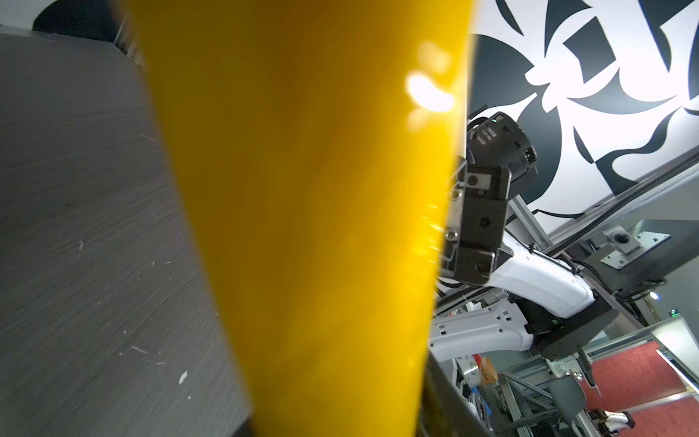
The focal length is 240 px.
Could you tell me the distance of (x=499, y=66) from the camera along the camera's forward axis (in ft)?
1.68

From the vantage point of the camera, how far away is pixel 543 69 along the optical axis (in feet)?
1.66

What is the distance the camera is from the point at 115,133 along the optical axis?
0.40 metres

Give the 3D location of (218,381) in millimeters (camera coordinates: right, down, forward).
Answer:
(-182, 210, 316)

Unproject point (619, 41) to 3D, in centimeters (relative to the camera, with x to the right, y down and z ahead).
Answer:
(51.0, -30.5, 47.4)

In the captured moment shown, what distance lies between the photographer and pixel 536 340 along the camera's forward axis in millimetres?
362

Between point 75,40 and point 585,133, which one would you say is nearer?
point 75,40

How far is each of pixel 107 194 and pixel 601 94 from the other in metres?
0.91

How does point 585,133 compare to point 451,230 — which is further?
point 585,133

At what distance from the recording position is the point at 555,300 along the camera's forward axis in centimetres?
31.9

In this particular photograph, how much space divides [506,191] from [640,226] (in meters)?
0.75

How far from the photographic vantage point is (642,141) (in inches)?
21.21

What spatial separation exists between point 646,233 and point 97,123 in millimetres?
1139

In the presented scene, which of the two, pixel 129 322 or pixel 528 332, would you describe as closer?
pixel 129 322

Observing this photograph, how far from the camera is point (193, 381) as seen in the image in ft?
0.98

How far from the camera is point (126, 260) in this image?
31.5 centimetres

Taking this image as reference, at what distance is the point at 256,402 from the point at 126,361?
1.060 feet

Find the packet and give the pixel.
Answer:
[302, 189]
